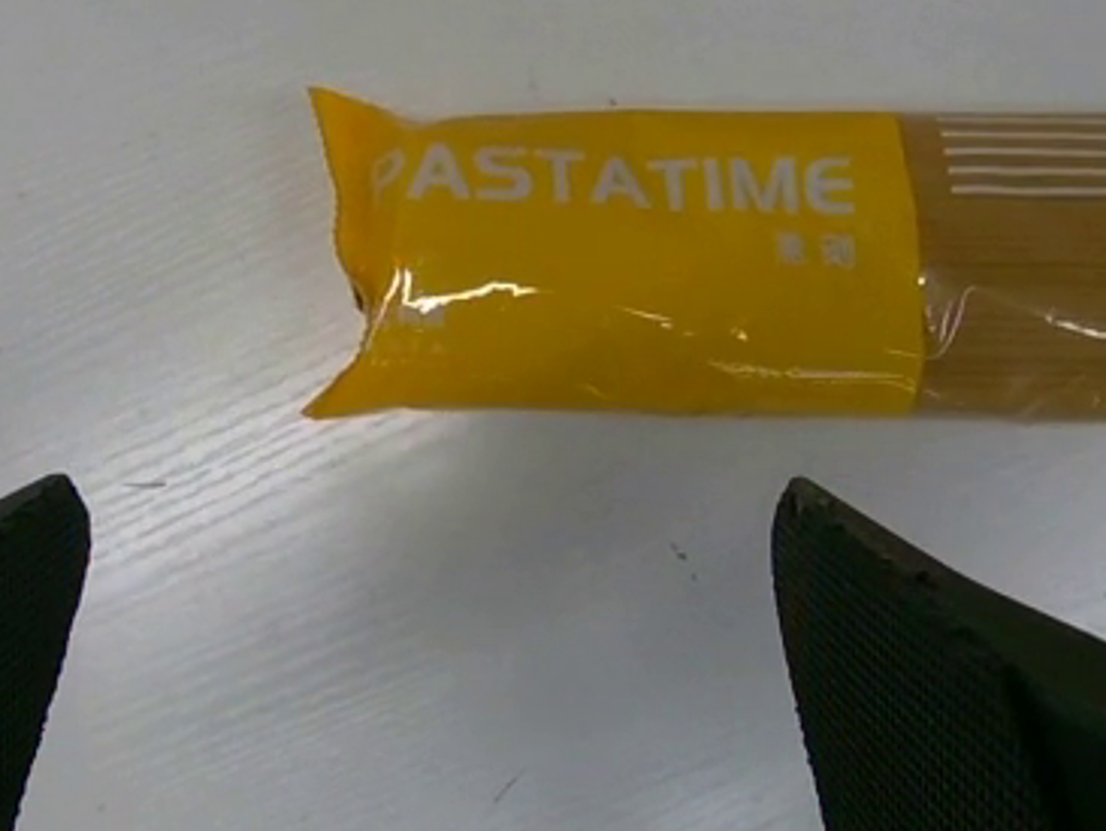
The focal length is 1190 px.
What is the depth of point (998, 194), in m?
0.304
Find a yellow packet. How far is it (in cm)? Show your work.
Position in the image: (1062, 264)
Edges: (871, 412), (873, 113)
Apparent size = √((873 − 871)² + (412 − 113)²) = 299 px
Real size ≈ 7.9 cm
Distance from the camera = focal length × real size / apparent size = 1190 × 7.9 / 299 = 31.4 cm
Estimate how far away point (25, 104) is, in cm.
32.9
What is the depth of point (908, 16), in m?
0.329
